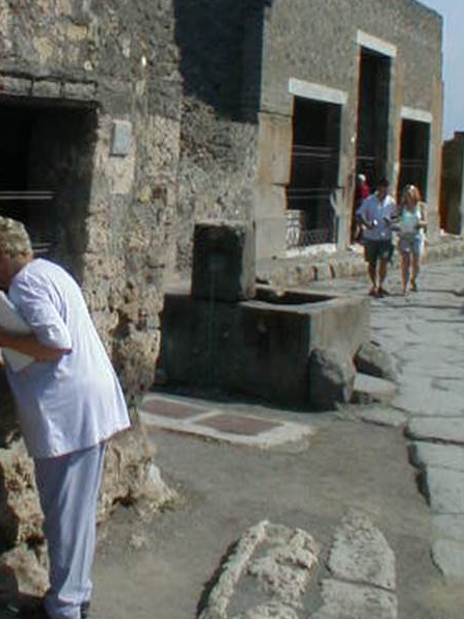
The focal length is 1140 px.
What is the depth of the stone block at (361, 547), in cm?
493.8
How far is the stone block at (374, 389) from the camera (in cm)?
812.5
